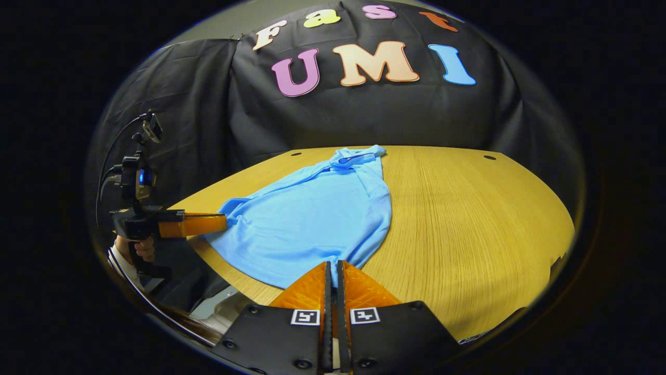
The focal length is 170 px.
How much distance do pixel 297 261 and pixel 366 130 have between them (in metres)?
0.72

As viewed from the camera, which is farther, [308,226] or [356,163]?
[356,163]

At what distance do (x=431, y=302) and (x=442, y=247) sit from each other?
0.266 feet

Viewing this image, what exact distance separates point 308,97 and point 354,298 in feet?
2.92

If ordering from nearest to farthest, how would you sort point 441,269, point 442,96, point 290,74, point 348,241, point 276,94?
point 441,269 < point 348,241 < point 442,96 < point 290,74 < point 276,94

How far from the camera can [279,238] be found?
20.9 centimetres

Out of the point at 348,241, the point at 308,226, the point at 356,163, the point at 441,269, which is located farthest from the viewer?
the point at 356,163

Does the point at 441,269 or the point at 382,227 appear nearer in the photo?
the point at 441,269

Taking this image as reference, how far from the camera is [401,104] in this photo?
1.930ft

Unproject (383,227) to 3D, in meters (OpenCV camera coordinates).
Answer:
(0.062, 0.051, 0.198)

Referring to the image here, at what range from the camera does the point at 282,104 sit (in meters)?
0.77

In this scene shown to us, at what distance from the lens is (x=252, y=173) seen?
23.22 inches

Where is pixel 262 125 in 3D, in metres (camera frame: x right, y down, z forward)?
(-0.434, -0.461, 0.881)

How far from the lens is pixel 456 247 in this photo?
0.472 ft

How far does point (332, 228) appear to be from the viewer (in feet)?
0.72

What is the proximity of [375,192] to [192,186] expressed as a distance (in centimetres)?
89.0

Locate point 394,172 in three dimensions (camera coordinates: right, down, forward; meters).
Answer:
(0.151, -0.056, 0.387)

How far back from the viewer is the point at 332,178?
398 millimetres

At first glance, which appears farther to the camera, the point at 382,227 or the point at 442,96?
the point at 442,96

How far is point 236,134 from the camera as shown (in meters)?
0.89

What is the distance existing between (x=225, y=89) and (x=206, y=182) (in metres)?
0.73

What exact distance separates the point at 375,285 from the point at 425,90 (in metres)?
0.79

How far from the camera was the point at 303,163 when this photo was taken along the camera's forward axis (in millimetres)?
595
